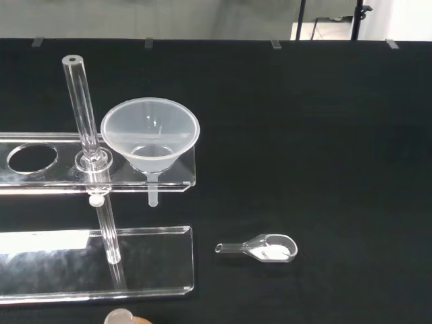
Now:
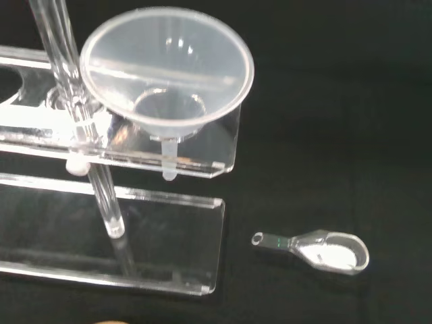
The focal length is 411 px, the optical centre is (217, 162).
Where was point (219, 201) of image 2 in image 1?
[187, 227]
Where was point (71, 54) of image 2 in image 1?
[92, 129]
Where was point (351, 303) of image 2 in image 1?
[290, 281]
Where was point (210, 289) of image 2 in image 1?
[190, 288]
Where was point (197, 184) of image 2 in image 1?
[169, 218]
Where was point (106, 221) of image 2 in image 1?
[107, 250]
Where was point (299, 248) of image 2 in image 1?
[248, 249]
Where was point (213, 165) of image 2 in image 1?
[183, 183]
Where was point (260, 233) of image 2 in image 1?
[220, 244]
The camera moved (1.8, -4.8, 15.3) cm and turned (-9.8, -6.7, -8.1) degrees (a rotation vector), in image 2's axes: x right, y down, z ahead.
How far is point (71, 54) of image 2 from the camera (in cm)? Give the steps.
In image 1: (92, 129)
Lens distortion: small
Corrected for the turn = (92, 129) rotated by (9.8, 6.7, 8.1) degrees = (151, 44)
Disparity in x = 151 - 71 = 80 px
Pixels from centre = 151 - 217 = -66 px
Depth = (focal length · move right - pixels from centre · move ahead) / disparity = (411 · 1.8 - (-66) · 15.3) / 80 = (739.8 - (-1009.8)) / 80 = 1749.6 / 80 = 21.9 cm
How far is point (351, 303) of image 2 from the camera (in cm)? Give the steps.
In image 1: (290, 281)
Lens distortion: small
Corrected for the turn = (290, 281) rotated by (9.8, 6.7, 8.1) degrees = (325, 222)
Disparity in y = 222 - 303 = -81 px
Pixels from centre = 222 - 162 = 60 px
Depth = (focal length · move down - pixels from centre · move ahead) / disparity = (411 · (-4.8) - 60 · 15.3) / (-81) = (-1972.8 - 918) / (-81) = -2890.8 / (-81) = 35.7 cm
